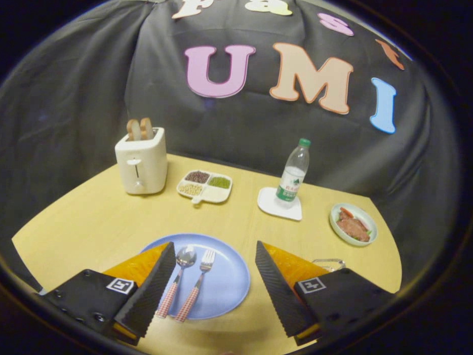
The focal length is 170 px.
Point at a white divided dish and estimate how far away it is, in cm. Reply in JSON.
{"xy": [213, 194], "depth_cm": 48.6}
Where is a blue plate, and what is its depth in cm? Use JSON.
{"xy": [227, 280], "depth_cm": 24.8}
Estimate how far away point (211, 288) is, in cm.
23.0
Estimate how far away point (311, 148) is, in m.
0.608
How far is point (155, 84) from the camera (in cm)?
64.3
